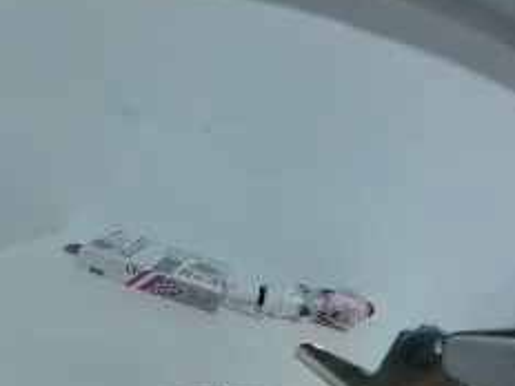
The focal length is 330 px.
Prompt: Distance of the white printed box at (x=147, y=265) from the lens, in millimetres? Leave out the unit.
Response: 564

